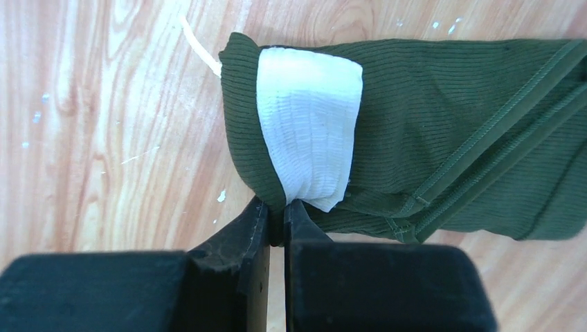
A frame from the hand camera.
Query: In this image, how far are the gripper's fingertips from the fabric at x=309, y=81 in cm? Format: JSON
Result: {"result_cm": 6.6}
